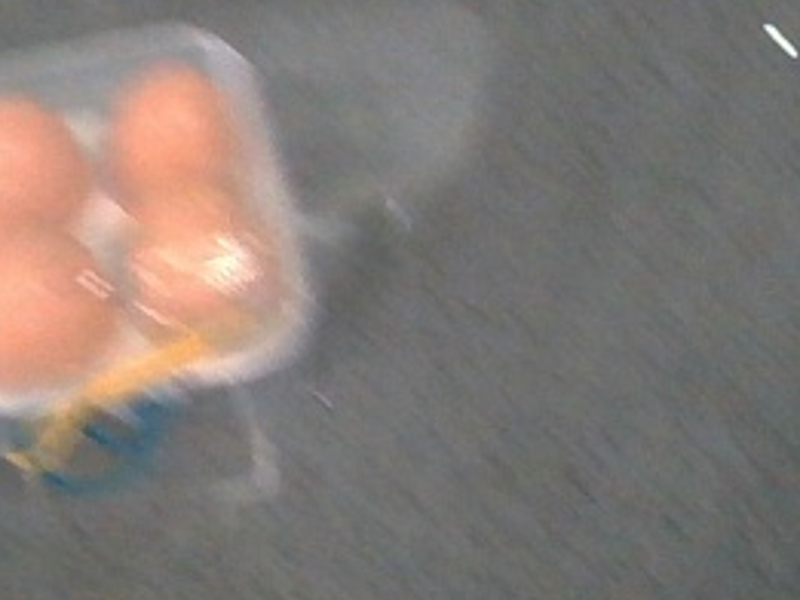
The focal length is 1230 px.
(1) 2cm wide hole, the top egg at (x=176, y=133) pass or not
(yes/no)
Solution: no
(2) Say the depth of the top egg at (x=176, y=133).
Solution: 0.341m
